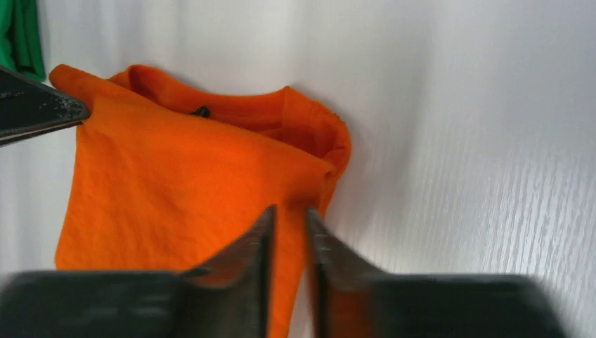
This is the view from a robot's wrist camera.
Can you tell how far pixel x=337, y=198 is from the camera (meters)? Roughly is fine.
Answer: Depth: 0.19 meters.
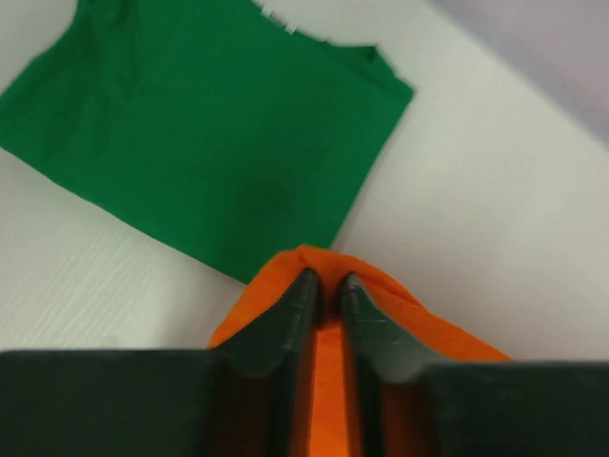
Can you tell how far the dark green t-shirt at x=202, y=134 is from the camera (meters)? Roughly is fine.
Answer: Depth: 0.31 meters.
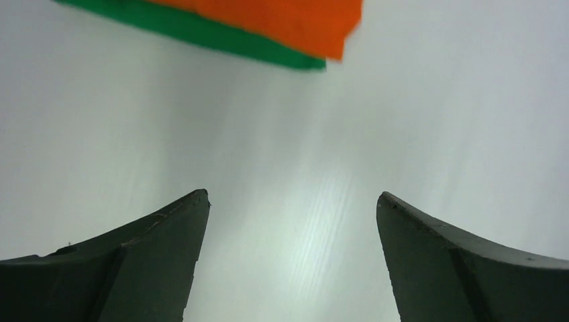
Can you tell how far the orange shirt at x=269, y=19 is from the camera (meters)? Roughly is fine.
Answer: Depth: 0.27 meters.
